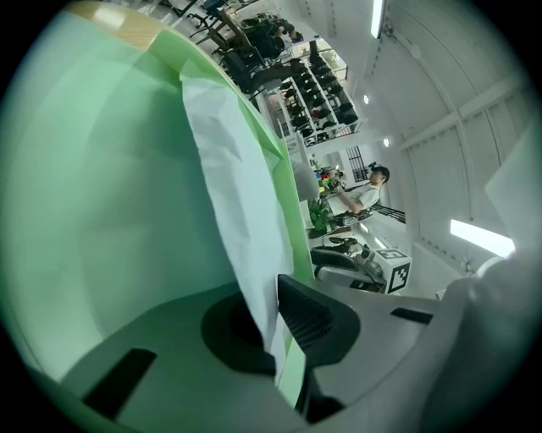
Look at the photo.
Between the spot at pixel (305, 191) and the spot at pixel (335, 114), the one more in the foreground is the spot at pixel (305, 191).
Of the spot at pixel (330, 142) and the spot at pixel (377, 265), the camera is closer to the spot at pixel (377, 265).
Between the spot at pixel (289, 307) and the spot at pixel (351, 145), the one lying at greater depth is the spot at pixel (351, 145).
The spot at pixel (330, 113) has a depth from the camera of six feet.
